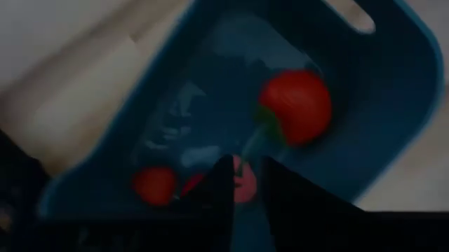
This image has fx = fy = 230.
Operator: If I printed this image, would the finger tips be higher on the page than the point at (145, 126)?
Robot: no
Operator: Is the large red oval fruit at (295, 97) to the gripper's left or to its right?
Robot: right
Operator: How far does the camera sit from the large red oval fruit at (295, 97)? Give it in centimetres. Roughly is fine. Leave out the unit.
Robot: 11
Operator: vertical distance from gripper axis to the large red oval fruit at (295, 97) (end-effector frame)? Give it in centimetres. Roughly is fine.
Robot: up by 3
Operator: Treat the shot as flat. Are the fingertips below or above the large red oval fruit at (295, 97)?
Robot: below
